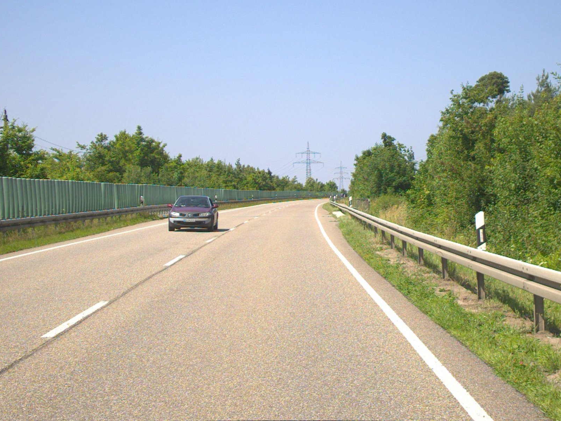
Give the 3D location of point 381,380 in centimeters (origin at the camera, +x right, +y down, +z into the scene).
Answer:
(82, 136, 972)

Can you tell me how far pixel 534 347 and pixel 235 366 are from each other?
123 inches

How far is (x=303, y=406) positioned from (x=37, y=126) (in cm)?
5424

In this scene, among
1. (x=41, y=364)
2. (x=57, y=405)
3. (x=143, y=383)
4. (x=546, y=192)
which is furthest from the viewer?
(x=546, y=192)

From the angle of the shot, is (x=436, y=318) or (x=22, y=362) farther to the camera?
(x=436, y=318)

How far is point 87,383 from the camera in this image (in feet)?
31.0

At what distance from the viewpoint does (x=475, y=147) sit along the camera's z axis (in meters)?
47.2

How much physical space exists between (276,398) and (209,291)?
9503 mm

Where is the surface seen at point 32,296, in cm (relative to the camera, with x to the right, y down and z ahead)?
(-348, 120, 1689)

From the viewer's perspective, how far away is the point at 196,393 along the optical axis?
9047mm

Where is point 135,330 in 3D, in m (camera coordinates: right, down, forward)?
(-1.56, 1.29, 13.02)

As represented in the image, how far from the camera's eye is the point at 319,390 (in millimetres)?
9214

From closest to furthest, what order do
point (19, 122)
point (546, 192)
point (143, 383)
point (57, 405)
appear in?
point (57, 405) < point (143, 383) < point (546, 192) < point (19, 122)

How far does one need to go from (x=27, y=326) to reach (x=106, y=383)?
13.6 ft

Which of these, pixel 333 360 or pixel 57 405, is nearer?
pixel 57 405

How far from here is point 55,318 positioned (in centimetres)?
1416

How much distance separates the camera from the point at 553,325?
1307 centimetres

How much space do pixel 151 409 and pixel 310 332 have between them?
4677 mm

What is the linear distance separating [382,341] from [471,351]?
106 cm

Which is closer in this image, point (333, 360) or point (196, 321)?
point (333, 360)

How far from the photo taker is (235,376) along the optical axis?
9.86 meters

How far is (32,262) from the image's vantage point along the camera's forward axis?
24.8 m

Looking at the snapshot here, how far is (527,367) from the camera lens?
9.84 m
